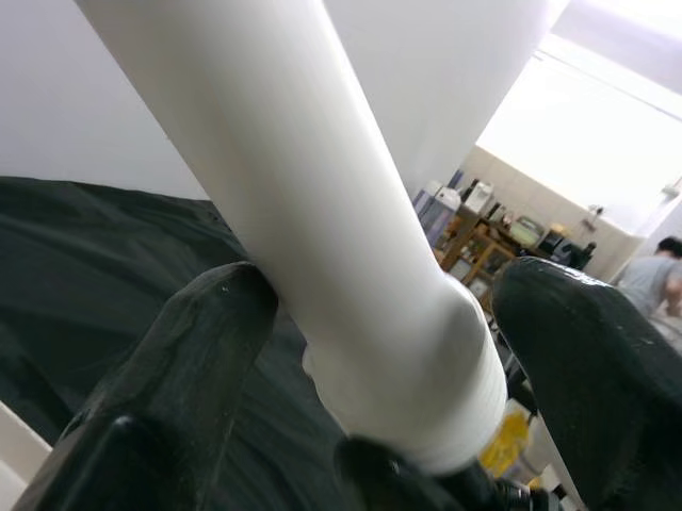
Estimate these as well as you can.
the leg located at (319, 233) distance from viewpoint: 3 in
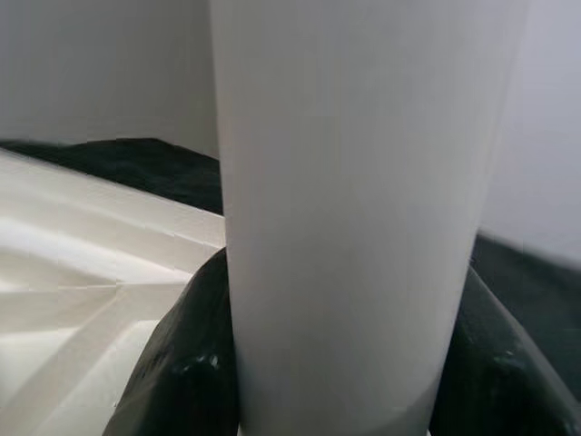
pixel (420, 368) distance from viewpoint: 2 in
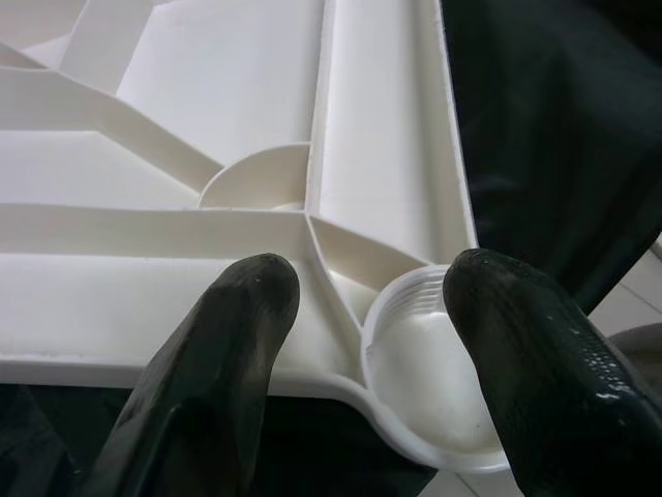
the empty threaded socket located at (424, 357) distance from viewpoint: 5 in
